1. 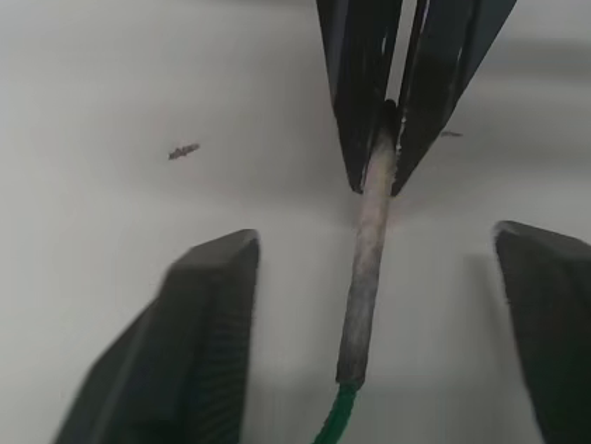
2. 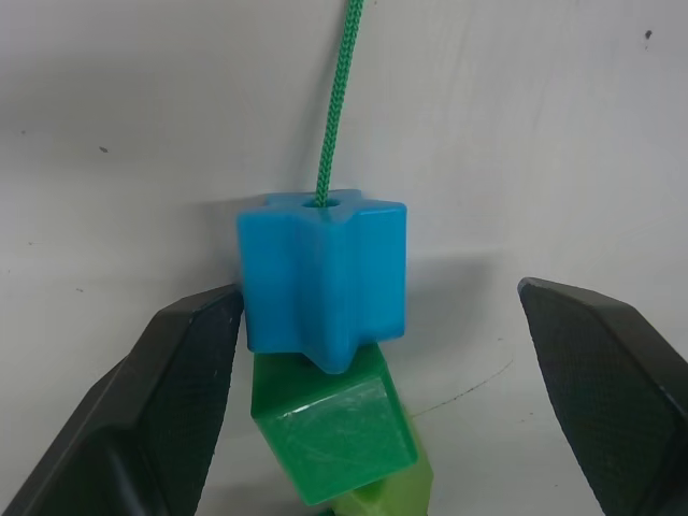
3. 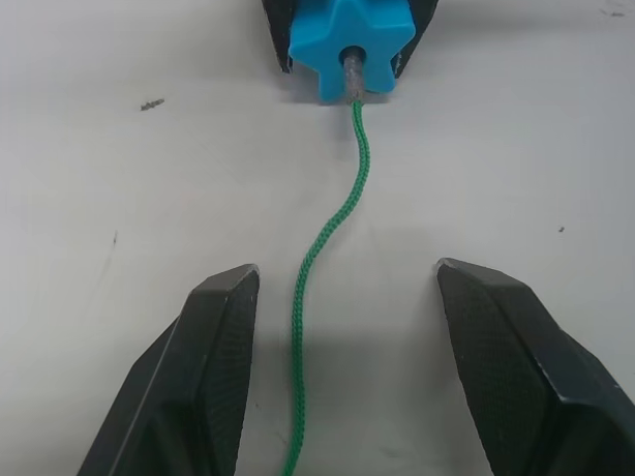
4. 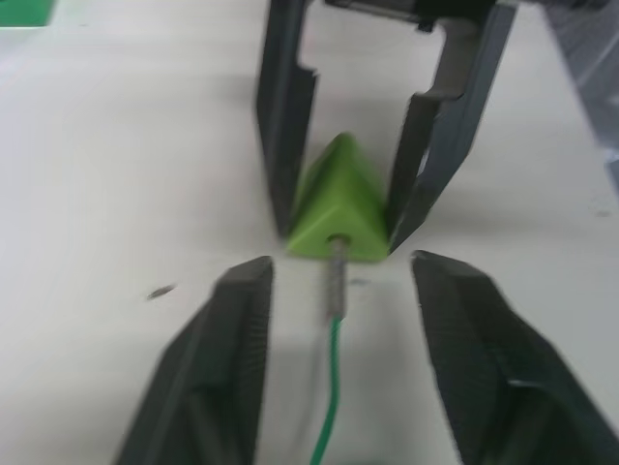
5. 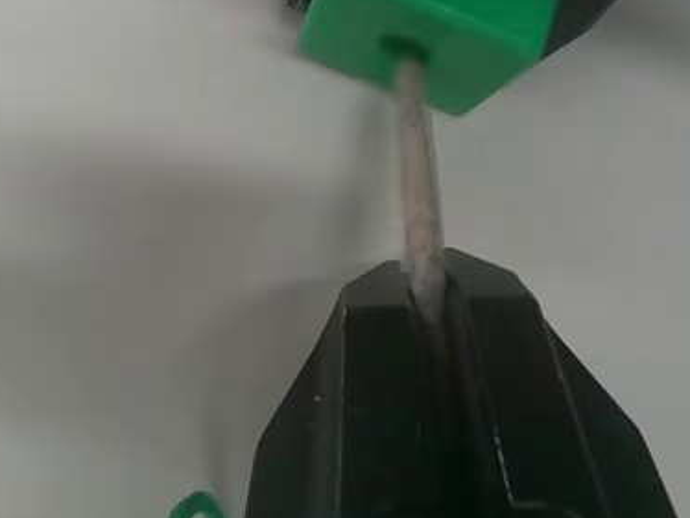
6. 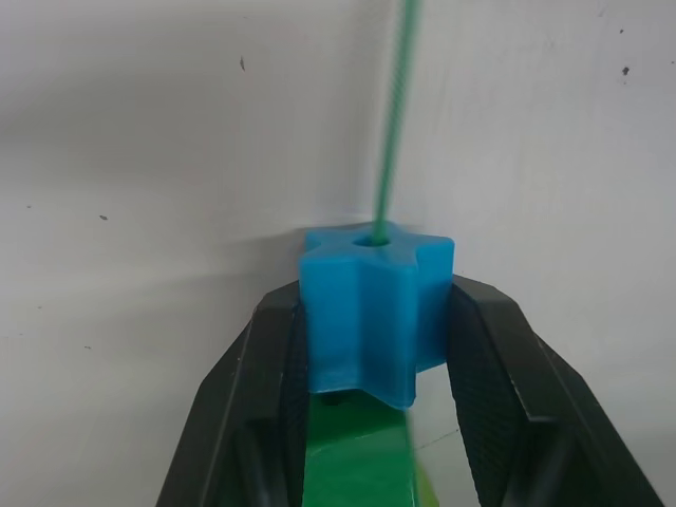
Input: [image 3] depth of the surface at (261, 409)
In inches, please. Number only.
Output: 3.6
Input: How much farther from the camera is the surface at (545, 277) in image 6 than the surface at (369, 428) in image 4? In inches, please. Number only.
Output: 1.2
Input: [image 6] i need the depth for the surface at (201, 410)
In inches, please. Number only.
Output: 2.5
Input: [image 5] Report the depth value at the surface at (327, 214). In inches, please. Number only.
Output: 4.3
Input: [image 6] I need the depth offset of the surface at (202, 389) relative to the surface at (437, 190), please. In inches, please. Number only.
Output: -1.5
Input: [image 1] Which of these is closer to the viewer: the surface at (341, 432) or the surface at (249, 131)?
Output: surface at (341, 432)
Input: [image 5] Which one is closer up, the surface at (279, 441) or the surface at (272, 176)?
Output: surface at (279, 441)
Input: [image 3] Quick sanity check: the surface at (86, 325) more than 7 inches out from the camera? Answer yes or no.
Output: no
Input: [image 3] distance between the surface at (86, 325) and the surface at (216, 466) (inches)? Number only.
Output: 2.2
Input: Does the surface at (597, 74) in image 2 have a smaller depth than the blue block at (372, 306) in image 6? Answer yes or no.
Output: no
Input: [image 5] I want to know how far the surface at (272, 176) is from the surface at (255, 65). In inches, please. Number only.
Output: 0.7
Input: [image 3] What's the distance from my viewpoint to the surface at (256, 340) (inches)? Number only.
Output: 3.8
